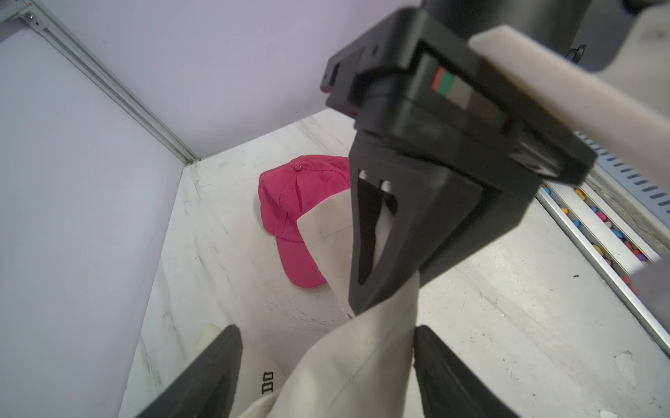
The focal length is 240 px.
<question>Euclidean distance, fingertips → the cap seen at (296, 185)?
A. 89.9 cm
B. 36.0 cm
C. 56.9 cm</question>
<answer>B</answer>
